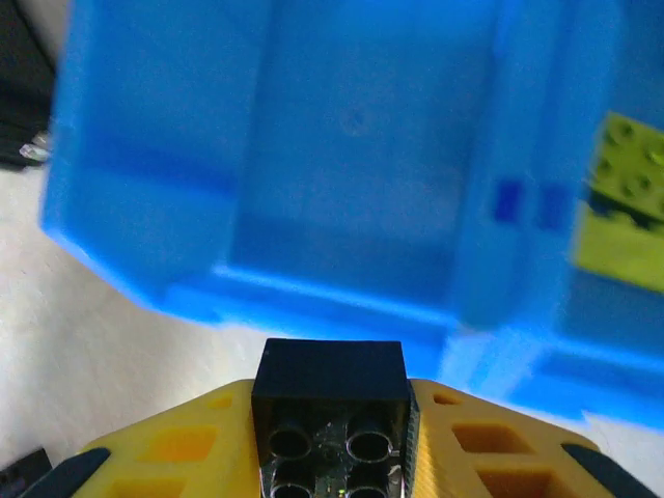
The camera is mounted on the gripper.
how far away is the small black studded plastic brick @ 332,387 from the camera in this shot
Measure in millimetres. Along the camera's viewing axis, the small black studded plastic brick @ 332,387 is 81mm out.
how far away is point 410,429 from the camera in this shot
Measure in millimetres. Along the camera's viewing axis, point 410,429 is 77mm out.
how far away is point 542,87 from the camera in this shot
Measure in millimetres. Along the camera's viewing axis, point 542,87 is 96mm out.
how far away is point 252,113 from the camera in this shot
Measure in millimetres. Along the camera's viewing axis, point 252,113 is 238mm out.
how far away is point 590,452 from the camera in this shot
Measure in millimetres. Along the camera's viewing axis, point 590,452 is 60mm out.
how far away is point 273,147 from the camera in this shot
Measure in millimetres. Along the camera's viewing axis, point 273,147 is 235mm out.
